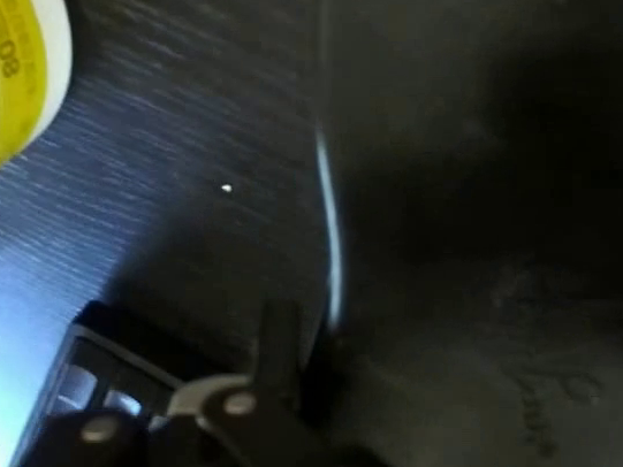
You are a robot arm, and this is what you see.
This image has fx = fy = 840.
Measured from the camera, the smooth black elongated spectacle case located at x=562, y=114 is 0.119m away.
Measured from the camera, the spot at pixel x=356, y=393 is 0.139m away.
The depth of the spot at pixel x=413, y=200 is 0.125m.
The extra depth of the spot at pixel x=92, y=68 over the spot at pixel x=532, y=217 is 0.152m.
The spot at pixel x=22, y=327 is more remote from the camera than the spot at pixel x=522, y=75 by 0.238m.
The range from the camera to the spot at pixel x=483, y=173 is 0.122m.
